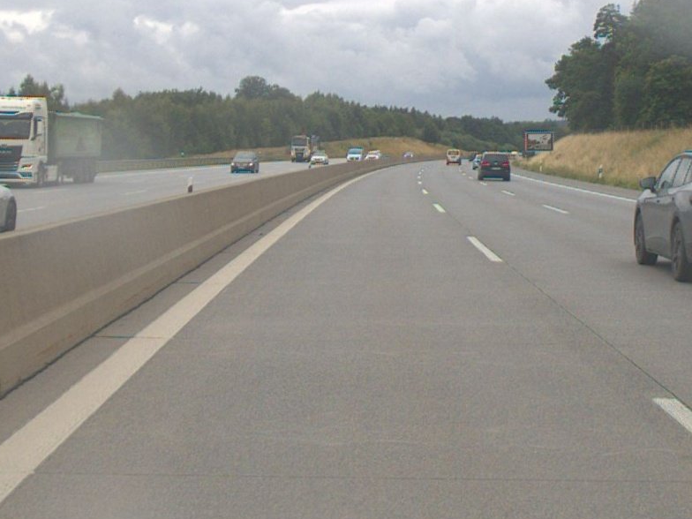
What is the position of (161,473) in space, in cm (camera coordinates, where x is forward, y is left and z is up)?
(686, 87, -96)

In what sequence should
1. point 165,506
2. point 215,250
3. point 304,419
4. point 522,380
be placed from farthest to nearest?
point 215,250
point 522,380
point 304,419
point 165,506

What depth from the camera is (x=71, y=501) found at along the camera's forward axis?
20.7 feet

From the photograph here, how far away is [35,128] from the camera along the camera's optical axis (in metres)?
63.6

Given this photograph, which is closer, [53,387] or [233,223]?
[53,387]

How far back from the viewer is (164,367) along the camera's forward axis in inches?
402

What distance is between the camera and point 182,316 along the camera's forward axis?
43.7 ft

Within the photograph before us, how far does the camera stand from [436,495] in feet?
21.2

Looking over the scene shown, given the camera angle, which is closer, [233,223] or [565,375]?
[565,375]

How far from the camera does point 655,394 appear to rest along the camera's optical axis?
9222 mm

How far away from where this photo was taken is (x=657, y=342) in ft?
38.5

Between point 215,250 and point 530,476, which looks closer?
point 530,476

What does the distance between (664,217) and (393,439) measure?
12.2m

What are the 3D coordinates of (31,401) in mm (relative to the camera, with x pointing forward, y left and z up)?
(8799, 1903, -811)

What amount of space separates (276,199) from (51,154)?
32580 millimetres

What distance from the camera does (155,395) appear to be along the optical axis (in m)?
9.02

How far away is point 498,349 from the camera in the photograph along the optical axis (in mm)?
11261

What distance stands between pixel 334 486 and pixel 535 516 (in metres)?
1.00

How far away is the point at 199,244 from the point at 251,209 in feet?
27.0

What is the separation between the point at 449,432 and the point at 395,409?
656mm

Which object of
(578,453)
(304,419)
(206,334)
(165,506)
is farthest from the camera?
(206,334)

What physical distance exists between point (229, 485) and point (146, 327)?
589cm

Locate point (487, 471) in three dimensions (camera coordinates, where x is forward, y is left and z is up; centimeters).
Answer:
(695, -68, -97)
